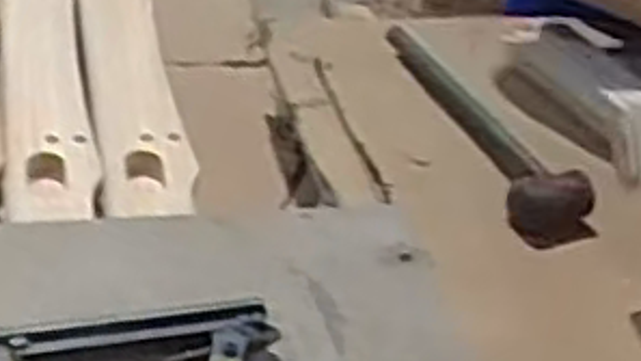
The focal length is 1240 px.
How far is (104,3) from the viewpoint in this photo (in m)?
1.214

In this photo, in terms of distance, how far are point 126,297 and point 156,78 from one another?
36.6 centimetres

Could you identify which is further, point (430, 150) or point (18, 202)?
point (430, 150)

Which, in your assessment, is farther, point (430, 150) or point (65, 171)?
point (430, 150)

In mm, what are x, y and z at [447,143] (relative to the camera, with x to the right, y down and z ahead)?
(119, -35, 1173)

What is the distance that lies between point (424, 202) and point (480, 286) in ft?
0.319

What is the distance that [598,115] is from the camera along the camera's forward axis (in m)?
1.259

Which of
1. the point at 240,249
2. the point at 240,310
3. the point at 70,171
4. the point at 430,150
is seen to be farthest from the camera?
the point at 430,150

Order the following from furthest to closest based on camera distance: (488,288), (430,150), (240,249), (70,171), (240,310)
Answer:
1. (430,150)
2. (488,288)
3. (70,171)
4. (240,249)
5. (240,310)

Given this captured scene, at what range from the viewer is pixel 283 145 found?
1.336 metres

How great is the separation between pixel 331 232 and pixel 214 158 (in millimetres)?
689

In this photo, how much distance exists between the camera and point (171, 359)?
72.1 cm

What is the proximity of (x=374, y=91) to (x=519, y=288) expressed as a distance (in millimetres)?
274

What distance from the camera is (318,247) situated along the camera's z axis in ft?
2.756

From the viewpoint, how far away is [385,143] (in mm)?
1164

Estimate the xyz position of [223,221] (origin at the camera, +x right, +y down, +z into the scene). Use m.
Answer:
(-0.066, 0.028, 0.837)

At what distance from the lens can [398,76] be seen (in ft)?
4.147

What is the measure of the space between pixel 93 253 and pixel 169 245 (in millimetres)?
51

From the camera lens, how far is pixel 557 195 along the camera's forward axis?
42.91 inches

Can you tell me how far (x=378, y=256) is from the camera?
84.6cm

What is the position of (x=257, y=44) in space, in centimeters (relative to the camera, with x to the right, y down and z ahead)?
(-7.6, -16.5, 150.0)

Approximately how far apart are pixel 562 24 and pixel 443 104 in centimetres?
16.1

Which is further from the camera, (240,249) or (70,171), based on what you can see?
(70,171)
